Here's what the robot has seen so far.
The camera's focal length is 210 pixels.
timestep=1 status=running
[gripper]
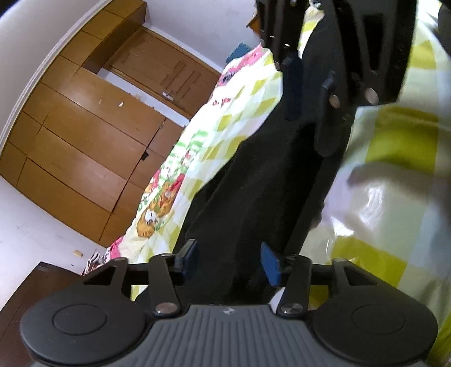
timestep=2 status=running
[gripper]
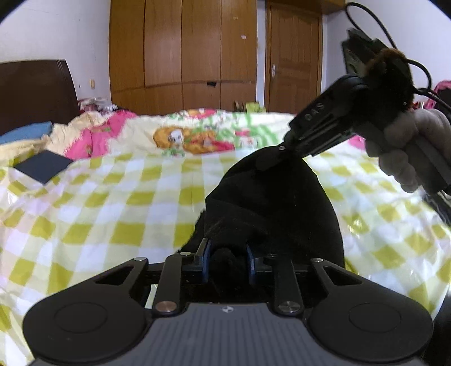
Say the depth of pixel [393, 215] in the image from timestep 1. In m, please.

~0.10m

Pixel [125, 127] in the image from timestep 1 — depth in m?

~2.16m

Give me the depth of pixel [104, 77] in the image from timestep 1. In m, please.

~2.44m

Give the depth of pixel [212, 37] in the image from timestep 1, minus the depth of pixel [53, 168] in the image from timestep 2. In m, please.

1.88m

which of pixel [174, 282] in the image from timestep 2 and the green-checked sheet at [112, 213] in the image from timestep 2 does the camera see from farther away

The green-checked sheet at [112, 213] in the image from timestep 2

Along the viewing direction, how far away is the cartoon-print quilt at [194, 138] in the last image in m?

~0.79m

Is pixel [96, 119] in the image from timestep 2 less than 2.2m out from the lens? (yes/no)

Yes

